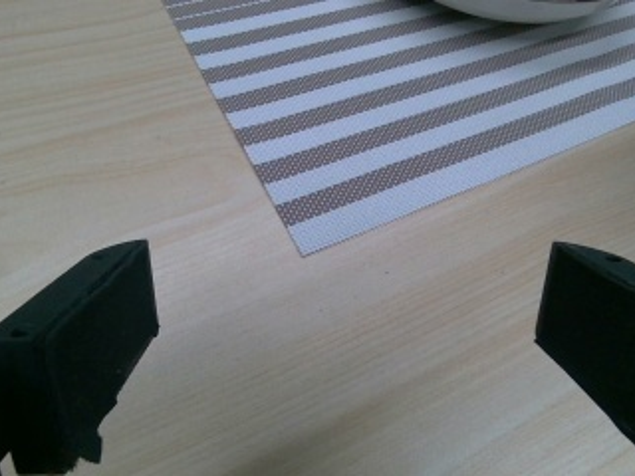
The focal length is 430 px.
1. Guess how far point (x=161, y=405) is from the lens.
~13.7 centimetres
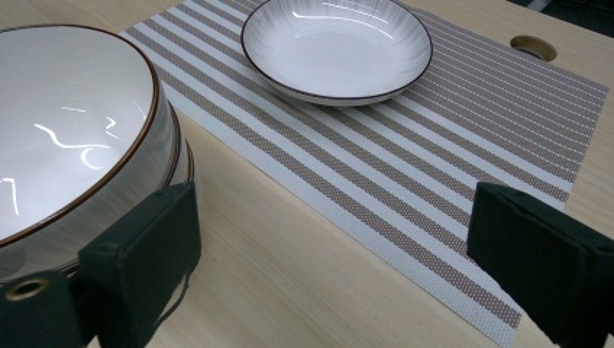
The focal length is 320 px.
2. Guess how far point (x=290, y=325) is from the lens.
~19.0 centimetres
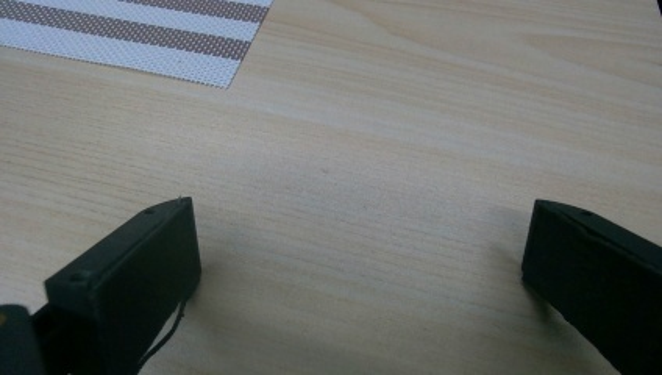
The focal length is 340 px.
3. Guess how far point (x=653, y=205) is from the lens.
~10.6 centimetres
